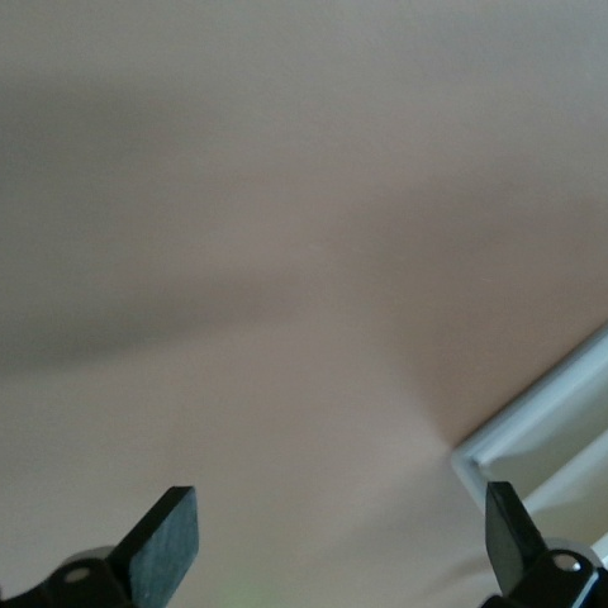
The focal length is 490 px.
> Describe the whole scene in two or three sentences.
A plain beige-grey surface with soft shadows fills most of the view. Black gripper fingers reach in from the bottom left and bottom right. Behind the right finger, the corner of a pale object with a raised rim and a divider is cut off by the edge of the photo.
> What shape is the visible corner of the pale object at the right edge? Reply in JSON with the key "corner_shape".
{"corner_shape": "roughly right-angled"}
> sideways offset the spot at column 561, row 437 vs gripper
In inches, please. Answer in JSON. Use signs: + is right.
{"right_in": 7.2}
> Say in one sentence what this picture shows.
Two dark gripper fingers are held over a plain, pale surface, with part of a whitish tray-like object showing at the right.
